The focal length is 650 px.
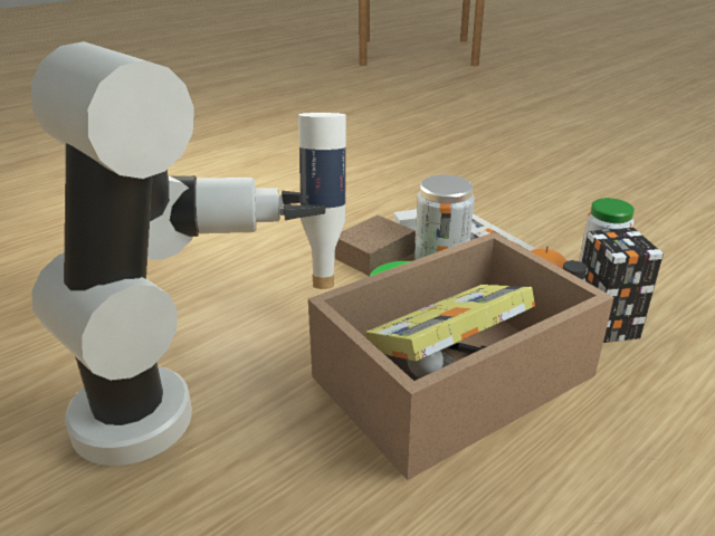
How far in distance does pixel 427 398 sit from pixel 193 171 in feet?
3.108

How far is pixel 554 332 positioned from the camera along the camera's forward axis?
0.720 m

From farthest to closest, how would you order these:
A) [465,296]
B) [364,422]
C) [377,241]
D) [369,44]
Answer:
[369,44] > [377,241] > [465,296] > [364,422]

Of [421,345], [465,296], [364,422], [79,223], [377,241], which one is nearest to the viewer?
[79,223]

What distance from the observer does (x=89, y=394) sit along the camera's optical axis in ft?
2.274

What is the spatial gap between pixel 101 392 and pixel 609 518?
1.752ft

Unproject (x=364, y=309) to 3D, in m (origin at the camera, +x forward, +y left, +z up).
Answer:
(0.806, -0.009, -0.052)

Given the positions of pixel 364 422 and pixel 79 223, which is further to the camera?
pixel 364 422

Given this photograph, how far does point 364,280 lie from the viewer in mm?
796

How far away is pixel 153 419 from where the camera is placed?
2.339 feet

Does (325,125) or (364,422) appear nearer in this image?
(364,422)

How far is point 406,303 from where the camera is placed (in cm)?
84.4

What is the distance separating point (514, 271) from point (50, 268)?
1.860 feet

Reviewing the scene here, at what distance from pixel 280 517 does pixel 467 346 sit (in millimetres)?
334

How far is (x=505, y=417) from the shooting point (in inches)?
29.14

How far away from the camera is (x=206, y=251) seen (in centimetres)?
110.5

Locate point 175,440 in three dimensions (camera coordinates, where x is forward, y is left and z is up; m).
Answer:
(0.725, 0.204, -0.194)

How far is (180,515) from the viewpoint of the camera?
646 mm

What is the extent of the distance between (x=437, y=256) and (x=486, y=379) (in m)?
0.213

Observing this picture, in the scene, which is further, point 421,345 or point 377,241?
point 377,241

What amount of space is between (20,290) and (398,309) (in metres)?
0.598

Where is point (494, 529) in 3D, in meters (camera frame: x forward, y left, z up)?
(0.629, -0.133, -0.255)

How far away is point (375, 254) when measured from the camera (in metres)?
1.021
